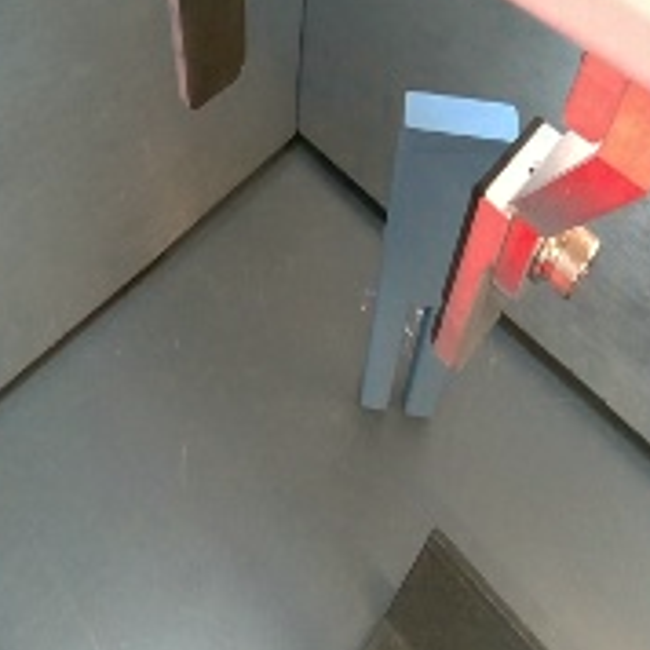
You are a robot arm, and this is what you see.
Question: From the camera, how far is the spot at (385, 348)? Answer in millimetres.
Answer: around 285 mm

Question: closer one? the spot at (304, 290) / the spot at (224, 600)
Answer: the spot at (224, 600)

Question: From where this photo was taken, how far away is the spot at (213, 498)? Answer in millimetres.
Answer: around 292 mm

